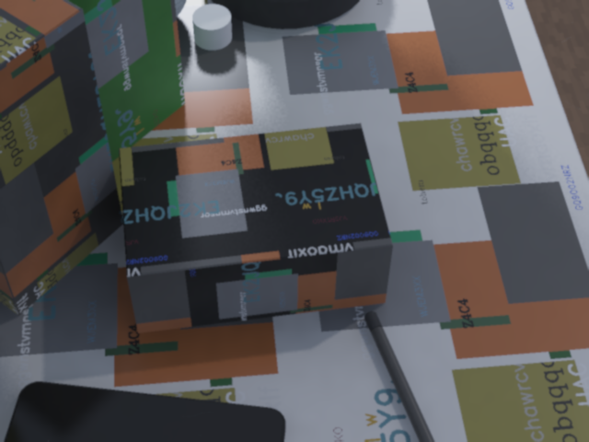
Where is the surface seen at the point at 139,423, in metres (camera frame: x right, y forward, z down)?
(-0.091, 0.617, 0.118)

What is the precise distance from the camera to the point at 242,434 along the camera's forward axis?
2.011ft

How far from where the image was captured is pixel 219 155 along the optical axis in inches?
26.55

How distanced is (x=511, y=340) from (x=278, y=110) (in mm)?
249

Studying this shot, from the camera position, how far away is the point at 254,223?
0.640m

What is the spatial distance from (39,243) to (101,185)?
5.5 cm

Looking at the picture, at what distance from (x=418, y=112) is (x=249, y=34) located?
15.4cm

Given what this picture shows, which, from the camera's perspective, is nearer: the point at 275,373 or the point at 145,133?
the point at 275,373

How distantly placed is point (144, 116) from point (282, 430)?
262 mm

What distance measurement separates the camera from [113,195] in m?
0.690

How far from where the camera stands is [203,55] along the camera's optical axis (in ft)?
2.701

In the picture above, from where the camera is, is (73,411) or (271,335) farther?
(271,335)

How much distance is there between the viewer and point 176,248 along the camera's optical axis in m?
0.628

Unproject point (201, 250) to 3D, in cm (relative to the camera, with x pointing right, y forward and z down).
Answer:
(-5.6, 62.7, 1.7)

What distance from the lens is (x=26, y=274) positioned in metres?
0.655

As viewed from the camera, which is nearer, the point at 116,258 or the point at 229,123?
the point at 116,258

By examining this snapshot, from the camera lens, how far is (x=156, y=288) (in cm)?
62.9

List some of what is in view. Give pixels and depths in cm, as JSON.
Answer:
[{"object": "box", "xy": [252, 227], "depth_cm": 63.8}]
